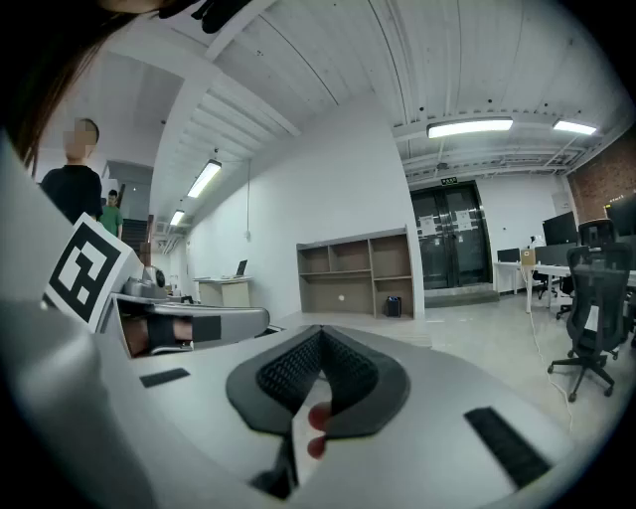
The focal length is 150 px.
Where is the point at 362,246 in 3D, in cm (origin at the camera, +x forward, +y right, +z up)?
(111.9, 30.6, 5.5)

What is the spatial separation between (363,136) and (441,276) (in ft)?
11.00

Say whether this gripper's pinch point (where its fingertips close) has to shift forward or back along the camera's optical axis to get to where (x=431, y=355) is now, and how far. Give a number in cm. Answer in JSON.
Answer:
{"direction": "back", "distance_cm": 5.2}

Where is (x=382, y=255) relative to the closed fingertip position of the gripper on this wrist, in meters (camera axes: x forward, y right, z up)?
(0.934, 0.441, 0.034)

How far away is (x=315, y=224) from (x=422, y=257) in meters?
3.04

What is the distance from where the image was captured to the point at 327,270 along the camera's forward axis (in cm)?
124.6

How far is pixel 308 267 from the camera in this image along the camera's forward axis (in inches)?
52.45

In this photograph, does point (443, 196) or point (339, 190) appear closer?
point (339, 190)

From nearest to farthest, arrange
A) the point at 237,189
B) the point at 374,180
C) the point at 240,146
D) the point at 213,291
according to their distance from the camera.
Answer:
the point at 374,180
the point at 213,291
the point at 240,146
the point at 237,189

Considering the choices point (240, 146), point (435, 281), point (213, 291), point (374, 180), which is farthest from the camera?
point (435, 281)

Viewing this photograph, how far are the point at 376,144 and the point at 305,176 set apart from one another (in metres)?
0.74

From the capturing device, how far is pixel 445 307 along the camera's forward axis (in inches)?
96.19

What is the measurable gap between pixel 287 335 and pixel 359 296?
111.5 cm

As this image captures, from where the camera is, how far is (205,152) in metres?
1.67

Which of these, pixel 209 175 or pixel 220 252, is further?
pixel 220 252

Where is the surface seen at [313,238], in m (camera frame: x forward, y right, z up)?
(1.363, -0.076, 0.139)

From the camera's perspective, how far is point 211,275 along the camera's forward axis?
2.58 metres

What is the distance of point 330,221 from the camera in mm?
1278

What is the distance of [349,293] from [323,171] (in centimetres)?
113.8

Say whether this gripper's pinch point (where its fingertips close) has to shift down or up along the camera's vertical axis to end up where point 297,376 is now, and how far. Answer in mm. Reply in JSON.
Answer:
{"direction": "down", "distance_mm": 24}

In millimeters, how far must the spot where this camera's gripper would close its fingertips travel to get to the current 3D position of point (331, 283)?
1157

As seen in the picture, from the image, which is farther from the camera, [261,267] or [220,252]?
[220,252]

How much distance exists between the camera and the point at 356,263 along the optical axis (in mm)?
1141

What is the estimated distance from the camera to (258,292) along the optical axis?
5.761ft

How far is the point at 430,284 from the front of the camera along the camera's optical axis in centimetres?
301.4

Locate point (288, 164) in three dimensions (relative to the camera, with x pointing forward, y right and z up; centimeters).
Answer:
(158.5, -38.7, 103.5)

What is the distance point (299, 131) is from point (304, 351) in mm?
2133
